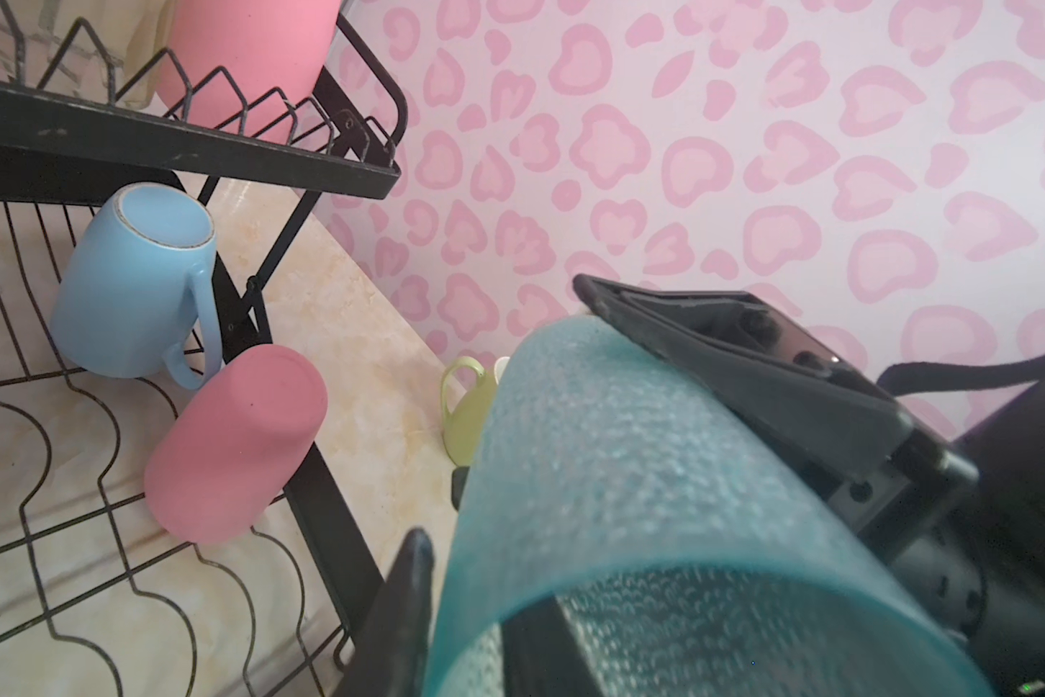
Give me a length estimate for the light blue mug at pixel (133, 302).
a) 17.8 cm b) 12.1 cm
Answer: b
